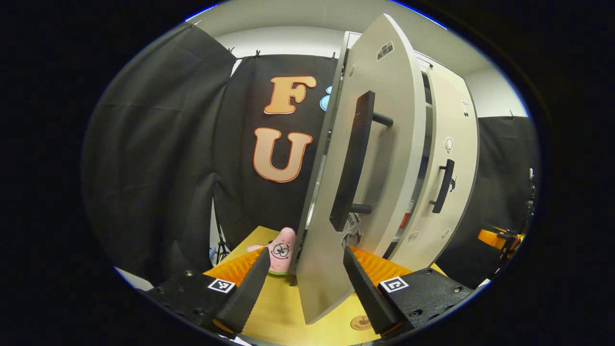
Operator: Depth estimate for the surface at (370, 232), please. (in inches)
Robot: 5.0 in
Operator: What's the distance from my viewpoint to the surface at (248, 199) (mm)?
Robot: 848 mm
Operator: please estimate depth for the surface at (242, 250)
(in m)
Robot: 0.582 m
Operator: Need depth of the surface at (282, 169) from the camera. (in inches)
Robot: 31.6 in
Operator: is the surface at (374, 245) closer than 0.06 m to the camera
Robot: no
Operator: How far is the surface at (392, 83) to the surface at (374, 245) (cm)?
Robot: 18.9 cm
